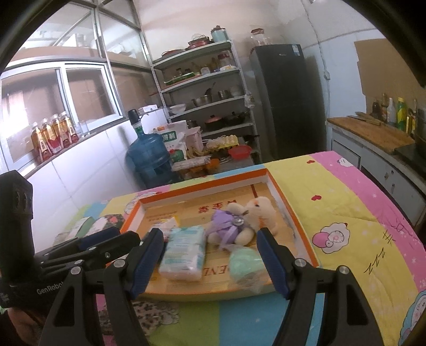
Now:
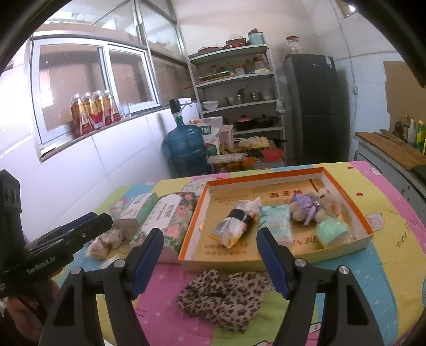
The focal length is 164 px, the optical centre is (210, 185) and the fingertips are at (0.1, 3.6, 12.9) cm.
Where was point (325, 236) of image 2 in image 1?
[231, 273]
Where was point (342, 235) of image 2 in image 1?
[249, 276]
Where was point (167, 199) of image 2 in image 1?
[97, 223]
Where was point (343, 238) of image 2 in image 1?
[247, 280]
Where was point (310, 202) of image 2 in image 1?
[229, 221]
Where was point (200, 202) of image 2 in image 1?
[128, 224]
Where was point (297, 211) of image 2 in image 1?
[212, 233]
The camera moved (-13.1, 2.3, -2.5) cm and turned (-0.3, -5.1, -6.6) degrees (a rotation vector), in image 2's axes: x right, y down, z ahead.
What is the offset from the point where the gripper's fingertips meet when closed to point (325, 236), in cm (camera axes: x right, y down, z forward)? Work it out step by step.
In image 1: (231, 273)
Lens distortion: too large to triangulate
Depth ≈ 17.6 cm
Right of the camera ≈ 15.7 cm
Down from the camera ≈ 6.9 cm
From the fingertips = (right, down, depth) − fingertips = (15.7, 6.9, 17.6) − (0.1, 3.6, 12.9) = (15.6, 3.3, 4.7) cm
Between the fingers? no
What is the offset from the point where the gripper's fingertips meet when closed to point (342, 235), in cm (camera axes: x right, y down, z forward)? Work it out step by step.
In image 1: (249, 276)
Lens distortion: too large to triangulate
Depth ≈ 15.5 cm
Right of the camera ≈ 17.3 cm
Down from the camera ≈ 6.5 cm
From the fingertips = (right, down, depth) − fingertips = (17.3, 6.5, 15.5) − (0.1, 3.6, 12.9) = (17.2, 2.9, 2.6) cm
Between the fingers? no
